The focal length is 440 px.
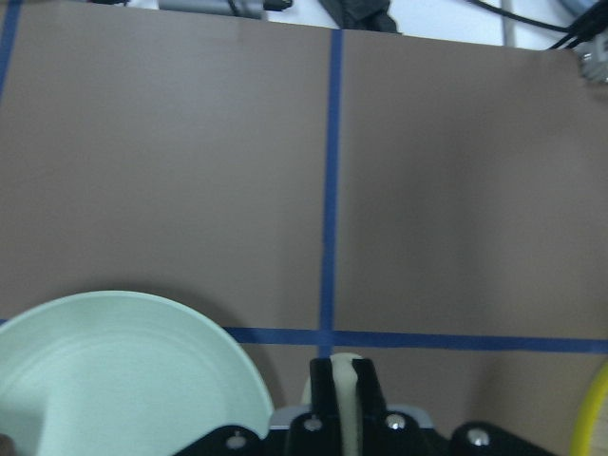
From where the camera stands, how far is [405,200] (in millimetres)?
321

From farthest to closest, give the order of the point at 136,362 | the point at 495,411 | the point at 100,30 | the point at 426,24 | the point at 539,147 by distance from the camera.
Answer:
1. the point at 426,24
2. the point at 539,147
3. the point at 100,30
4. the point at 495,411
5. the point at 136,362

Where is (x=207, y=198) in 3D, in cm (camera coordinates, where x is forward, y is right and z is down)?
(30.4, -7.0, -2.0)

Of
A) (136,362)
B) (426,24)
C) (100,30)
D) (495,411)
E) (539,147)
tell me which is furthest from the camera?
(426,24)

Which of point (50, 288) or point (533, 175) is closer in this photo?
point (50, 288)

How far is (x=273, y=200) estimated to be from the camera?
309 millimetres

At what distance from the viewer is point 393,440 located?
10.6cm

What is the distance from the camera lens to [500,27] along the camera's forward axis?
0.442m

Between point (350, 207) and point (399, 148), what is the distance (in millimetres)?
61

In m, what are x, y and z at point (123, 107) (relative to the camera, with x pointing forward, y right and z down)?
(0.312, -0.131, -0.085)

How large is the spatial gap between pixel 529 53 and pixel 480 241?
170mm

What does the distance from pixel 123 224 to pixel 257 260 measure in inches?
3.66

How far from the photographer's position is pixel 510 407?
0.971 feet

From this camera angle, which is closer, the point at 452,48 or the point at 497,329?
the point at 497,329

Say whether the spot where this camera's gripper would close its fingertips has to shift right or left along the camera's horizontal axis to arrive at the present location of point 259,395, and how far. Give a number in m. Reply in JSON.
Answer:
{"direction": "left", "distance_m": 0.040}

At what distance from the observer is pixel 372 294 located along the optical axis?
0.302m

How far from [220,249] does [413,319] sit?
0.140 metres

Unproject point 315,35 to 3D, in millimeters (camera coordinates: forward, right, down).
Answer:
(343, 6, -150)

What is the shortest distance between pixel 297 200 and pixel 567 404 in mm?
233

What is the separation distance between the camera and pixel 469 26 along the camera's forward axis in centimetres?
43.7

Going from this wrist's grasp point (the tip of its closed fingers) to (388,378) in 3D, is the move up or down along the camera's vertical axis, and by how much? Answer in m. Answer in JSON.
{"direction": "down", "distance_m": 0.042}

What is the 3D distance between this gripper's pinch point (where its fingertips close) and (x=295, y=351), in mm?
130

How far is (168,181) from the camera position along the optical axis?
304 millimetres

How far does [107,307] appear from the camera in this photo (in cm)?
26.2

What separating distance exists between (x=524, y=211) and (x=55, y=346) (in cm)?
33.3

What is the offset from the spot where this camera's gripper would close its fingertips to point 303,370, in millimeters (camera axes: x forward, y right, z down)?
(125, -15, 35)
